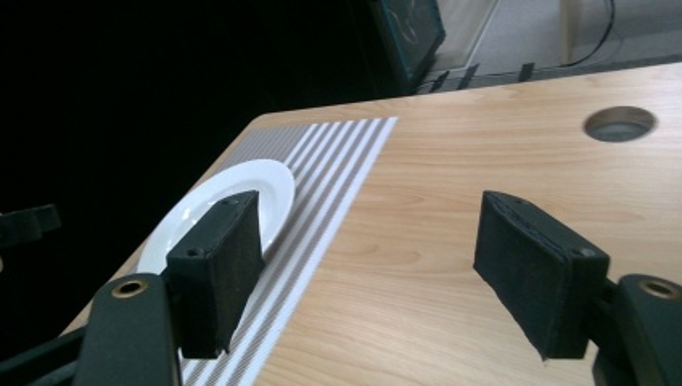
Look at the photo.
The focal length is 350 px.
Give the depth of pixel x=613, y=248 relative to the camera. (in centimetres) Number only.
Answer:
23.5
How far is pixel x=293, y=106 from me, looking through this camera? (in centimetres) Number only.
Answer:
160.0
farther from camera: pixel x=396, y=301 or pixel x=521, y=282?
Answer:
pixel x=396, y=301
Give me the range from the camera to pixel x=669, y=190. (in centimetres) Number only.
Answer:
24.6
